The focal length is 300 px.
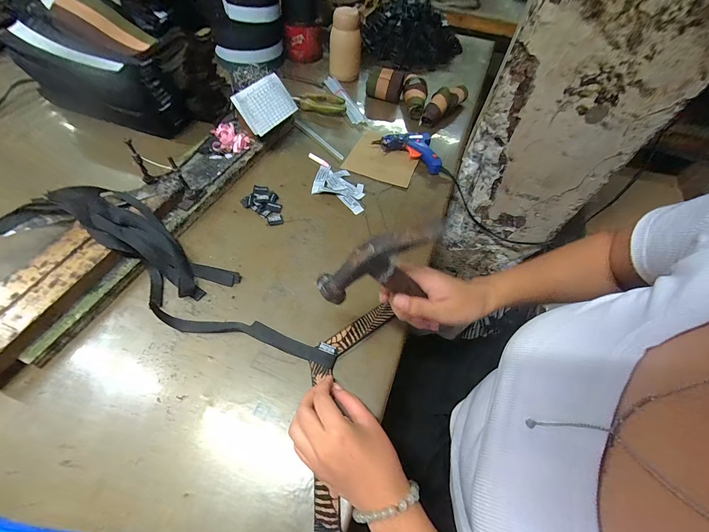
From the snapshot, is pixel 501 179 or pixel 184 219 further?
pixel 501 179

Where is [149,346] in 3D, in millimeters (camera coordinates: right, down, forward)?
(-254, 99, 368)

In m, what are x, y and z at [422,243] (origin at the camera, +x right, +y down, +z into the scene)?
(0.058, -0.019, 0.255)

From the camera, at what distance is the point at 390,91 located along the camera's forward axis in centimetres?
70.7

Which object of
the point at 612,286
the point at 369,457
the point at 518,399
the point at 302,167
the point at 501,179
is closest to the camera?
the point at 518,399

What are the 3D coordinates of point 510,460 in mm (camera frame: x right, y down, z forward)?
(120, 150, 229)

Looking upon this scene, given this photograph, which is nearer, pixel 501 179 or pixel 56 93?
pixel 501 179

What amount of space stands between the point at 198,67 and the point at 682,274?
2.408ft

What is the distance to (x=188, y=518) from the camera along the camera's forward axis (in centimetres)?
28.4

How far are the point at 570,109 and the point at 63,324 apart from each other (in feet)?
2.27

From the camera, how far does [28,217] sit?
0.39 meters

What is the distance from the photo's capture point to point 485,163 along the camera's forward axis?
0.53m

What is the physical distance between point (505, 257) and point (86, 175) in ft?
2.71

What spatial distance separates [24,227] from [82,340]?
0.591 ft

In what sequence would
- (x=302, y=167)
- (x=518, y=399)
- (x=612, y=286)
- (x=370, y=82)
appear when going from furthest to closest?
1. (x=370, y=82)
2. (x=302, y=167)
3. (x=612, y=286)
4. (x=518, y=399)

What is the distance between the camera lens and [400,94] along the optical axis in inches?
28.25

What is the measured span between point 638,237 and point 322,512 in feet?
1.32

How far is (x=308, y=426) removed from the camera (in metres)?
0.29

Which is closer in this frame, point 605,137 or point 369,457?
point 369,457

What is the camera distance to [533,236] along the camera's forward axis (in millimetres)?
569

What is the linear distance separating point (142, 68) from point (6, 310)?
1.384 ft

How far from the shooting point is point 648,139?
1.270 feet

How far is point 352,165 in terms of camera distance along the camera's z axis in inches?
22.69
